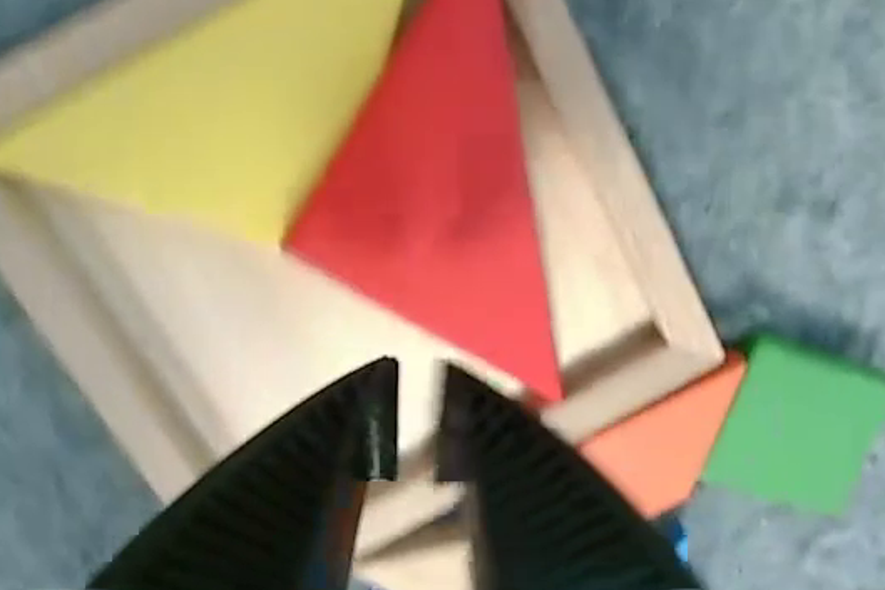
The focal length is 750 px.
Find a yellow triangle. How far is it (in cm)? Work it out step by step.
Position in the image: (216, 127)
Edges: (199, 22), (301, 202)
Span in the image = sqrt((301 - 199)**2 + (202 - 22)**2) = 207 px
Actual span ~ 3.7 cm
Distance = focal length * actual span / span in the image = 750 * 3.7 / 207 = 13.4 cm
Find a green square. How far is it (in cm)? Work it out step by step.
Position in the image: (810, 408)
Edges: (777, 500), (825, 355)
Span in the image = sqrt((825 - 777)**2 + (500 - 355)**2) = 153 px
Actual span ~ 3.5 cm
Distance = focal length * actual span / span in the image = 750 * 3.5 / 153 = 17.2 cm
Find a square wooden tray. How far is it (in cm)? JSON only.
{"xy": [178, 325], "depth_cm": 15.8}
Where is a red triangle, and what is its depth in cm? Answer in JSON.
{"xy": [417, 216], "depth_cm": 14.7}
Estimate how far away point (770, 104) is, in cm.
15.9
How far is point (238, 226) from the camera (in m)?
0.146
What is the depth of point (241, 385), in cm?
16.2
